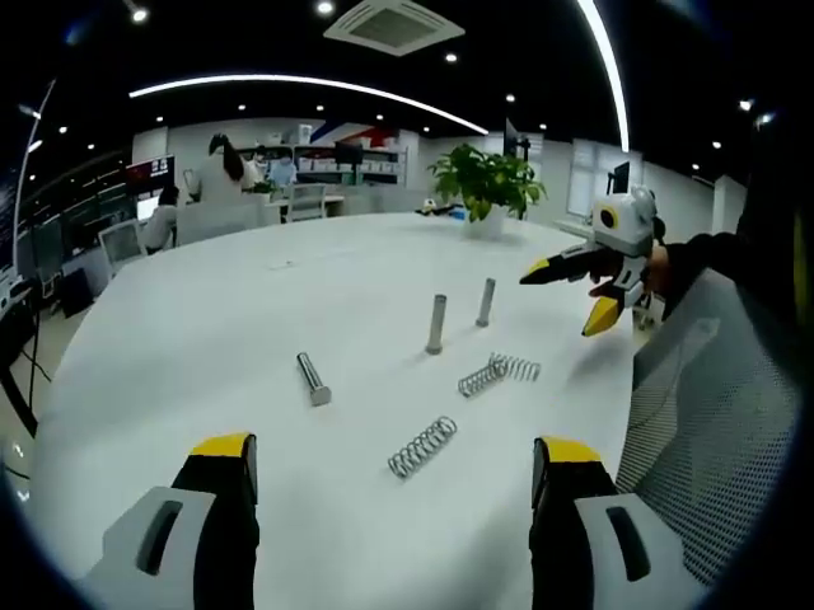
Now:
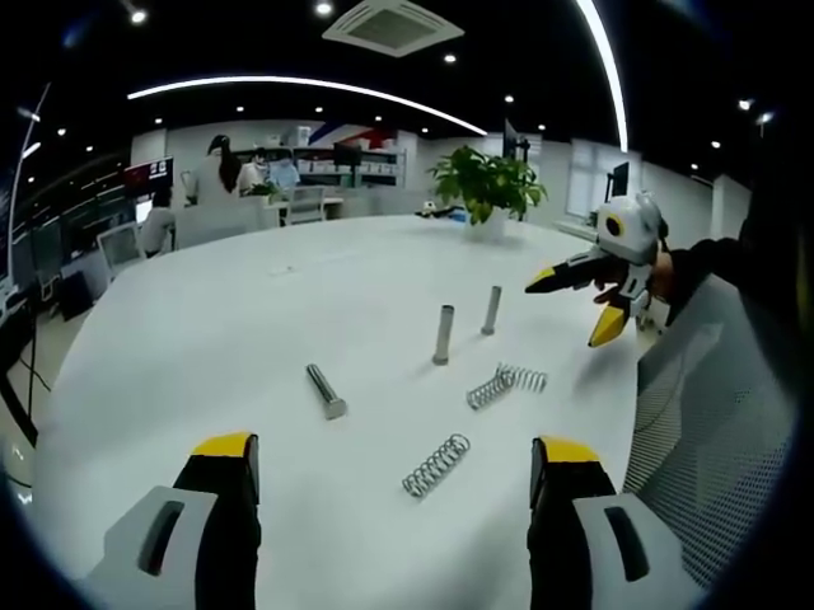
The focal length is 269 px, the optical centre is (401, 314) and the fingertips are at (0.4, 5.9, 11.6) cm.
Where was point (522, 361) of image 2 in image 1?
[515, 351]
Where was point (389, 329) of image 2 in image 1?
[383, 321]
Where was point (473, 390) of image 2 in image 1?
[465, 378]
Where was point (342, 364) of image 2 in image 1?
[334, 354]
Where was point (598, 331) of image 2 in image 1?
[592, 320]
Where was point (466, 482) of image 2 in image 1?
[453, 465]
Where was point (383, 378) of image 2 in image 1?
[374, 366]
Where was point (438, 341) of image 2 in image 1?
[431, 331]
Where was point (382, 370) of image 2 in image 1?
[373, 359]
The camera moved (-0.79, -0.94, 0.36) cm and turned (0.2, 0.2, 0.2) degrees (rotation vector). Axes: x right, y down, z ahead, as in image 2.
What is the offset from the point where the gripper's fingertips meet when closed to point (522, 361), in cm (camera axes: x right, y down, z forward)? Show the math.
Match in image 1: (515, 351)
Lens distortion: small
Corrected for the turn = (515, 351) rotated by (-0.2, -0.2, -0.2) degrees = (514, 352)
Shift in y = 352 − 361 = -9 px, too small to triangulate
Estimated depth ≈ 26.5 cm
Right of the camera ≈ 12.9 cm
Down from the camera ≈ 5.0 cm
Offset = (right, down, depth) − fingertips = (12.9, 5.0, 26.5) − (0.4, 5.9, 11.6) = (12.5, -0.9, 14.9) cm
Is that point where the fingertips would close? no
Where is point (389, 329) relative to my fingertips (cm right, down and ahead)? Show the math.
Match in image 1: (383, 321)
Lens distortion: small
Corrected for the turn = (383, 321) rotated by (-0.2, -0.2, -0.2) degrees = (382, 322)
Shift in x = 382 − 389 = -7 px, too small to triangulate
Estimated depth ≈ 31.5 cm
Right of the camera = (x − centre x) × depth ÷ focal length = (389 − 401) × 31.5 ÷ 269 = -1.4 cm
Down from the camera = (y − centre y) × depth ÷ focal length = (329 − 314) × 31.5 ÷ 269 = 1.8 cm
Offset = (right, down, depth) − fingertips = (-1.4, 1.8, 31.5) − (0.4, 5.9, 11.6) = (-1.8, -4.1, 19.9) cm
Is that point where the fingertips would close? no
